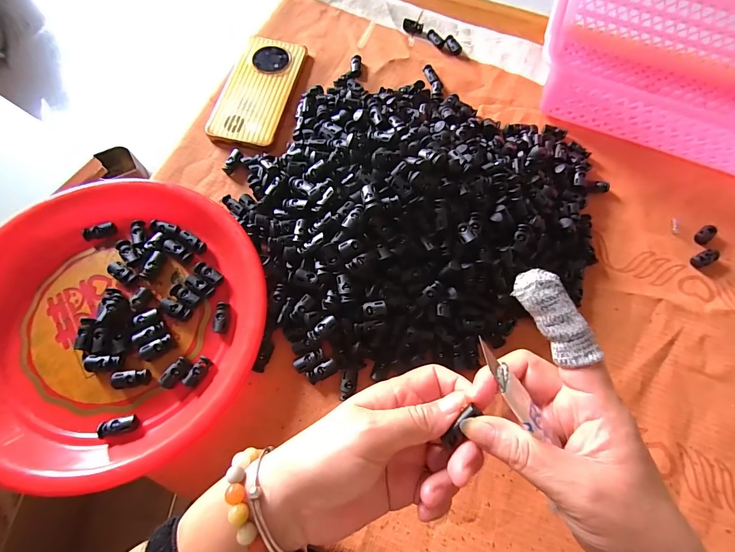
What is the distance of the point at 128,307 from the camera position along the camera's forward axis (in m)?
0.311

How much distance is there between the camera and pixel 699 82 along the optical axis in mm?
460

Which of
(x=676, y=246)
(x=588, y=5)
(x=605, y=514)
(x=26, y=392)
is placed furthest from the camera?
(x=588, y=5)

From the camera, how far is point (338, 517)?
19.4 centimetres

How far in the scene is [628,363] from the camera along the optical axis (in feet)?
1.090

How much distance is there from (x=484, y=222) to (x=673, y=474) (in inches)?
10.57

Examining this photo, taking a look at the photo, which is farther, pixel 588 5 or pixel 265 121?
pixel 588 5

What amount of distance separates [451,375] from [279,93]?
0.373 metres

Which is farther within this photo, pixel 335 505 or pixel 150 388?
pixel 150 388

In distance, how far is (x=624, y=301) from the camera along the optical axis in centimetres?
35.5

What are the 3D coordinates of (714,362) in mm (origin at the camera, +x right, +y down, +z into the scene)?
(330, 82, 336)

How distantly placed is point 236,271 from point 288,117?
0.197m

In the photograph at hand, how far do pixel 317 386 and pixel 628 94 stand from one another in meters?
0.421

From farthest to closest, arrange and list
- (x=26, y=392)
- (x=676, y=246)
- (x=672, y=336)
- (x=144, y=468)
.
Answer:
(x=676, y=246), (x=672, y=336), (x=26, y=392), (x=144, y=468)

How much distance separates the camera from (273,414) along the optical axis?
1.000 ft

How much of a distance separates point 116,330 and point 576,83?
508mm

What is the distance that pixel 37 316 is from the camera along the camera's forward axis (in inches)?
12.41

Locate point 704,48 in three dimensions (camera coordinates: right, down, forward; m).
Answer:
(0.431, -0.290, 0.452)

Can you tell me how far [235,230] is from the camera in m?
0.331

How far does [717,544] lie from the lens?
0.288 meters

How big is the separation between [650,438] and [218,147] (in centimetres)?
51.0

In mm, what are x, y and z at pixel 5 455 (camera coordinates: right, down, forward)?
(-257, 127, 251)
